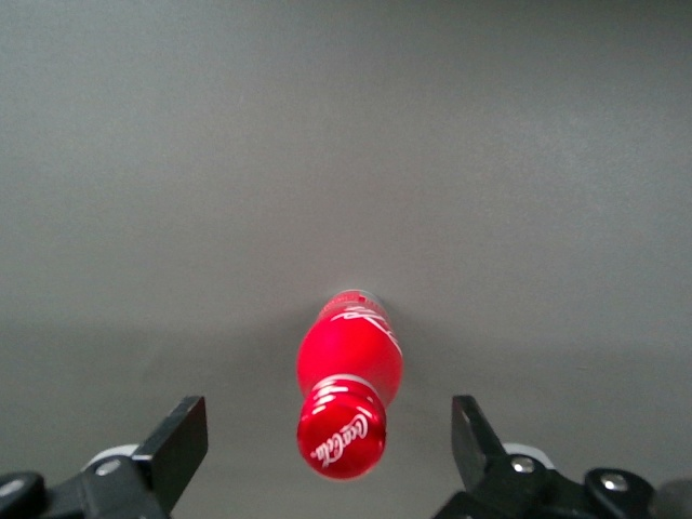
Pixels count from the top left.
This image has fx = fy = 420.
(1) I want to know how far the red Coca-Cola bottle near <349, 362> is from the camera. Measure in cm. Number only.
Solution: 16.9
